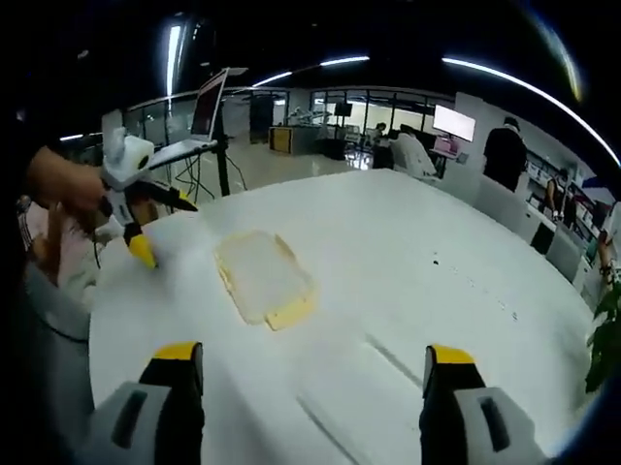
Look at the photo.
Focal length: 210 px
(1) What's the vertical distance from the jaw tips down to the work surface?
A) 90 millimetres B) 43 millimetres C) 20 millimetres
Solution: A) 90 millimetres
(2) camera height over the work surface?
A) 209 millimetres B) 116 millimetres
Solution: A) 209 millimetres
